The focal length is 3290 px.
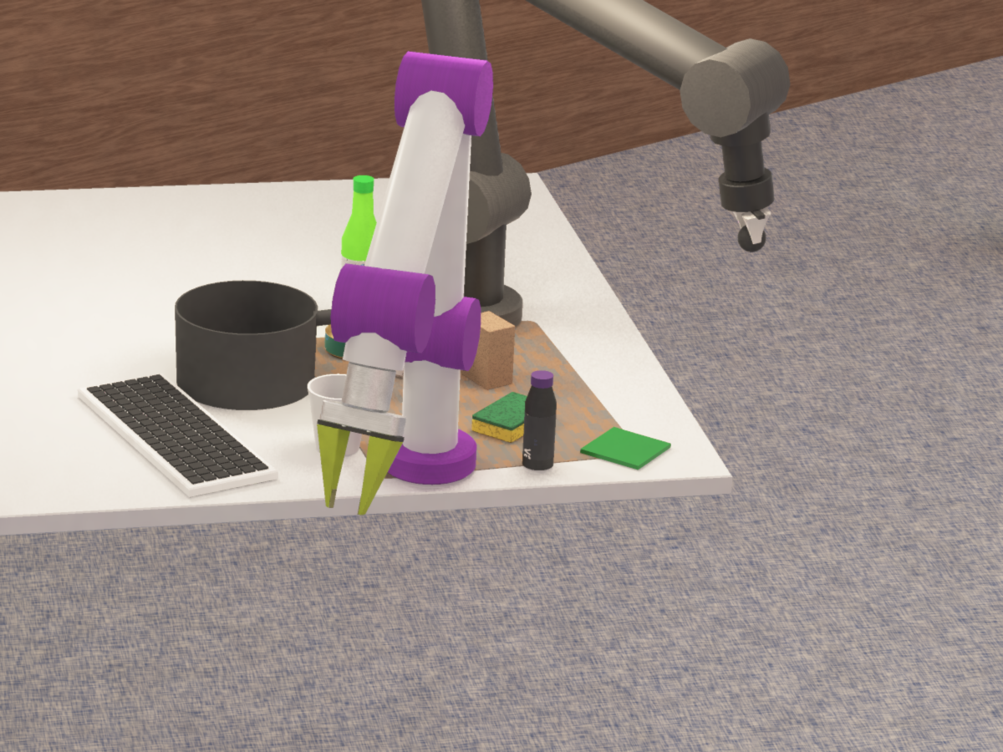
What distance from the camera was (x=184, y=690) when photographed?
565.1 centimetres

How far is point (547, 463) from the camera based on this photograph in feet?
14.482

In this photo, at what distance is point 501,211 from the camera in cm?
477.1

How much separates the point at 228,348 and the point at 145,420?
154 mm

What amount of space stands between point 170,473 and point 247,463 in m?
0.104

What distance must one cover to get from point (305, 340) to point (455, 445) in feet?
1.018

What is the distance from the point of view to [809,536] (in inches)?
248.08

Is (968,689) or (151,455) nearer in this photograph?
(151,455)

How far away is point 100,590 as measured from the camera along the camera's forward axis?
5.978 metres

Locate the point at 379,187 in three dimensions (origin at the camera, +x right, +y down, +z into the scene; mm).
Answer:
(-200, -309, 5391)

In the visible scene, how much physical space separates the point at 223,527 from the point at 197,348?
5.664ft

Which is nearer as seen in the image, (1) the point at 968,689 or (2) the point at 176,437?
(2) the point at 176,437

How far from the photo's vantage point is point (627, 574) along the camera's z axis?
241.09 inches

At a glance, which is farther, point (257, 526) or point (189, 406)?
point (257, 526)

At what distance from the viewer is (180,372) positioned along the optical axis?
15.077 feet

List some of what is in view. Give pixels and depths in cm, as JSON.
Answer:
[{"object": "tile", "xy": [625, 448], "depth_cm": 447.6}, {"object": "bottle", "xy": [539, 423], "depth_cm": 438.6}]

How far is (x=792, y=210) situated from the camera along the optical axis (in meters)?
7.938

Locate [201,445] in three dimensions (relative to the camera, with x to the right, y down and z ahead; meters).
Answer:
(-0.402, 0.093, 4.405)
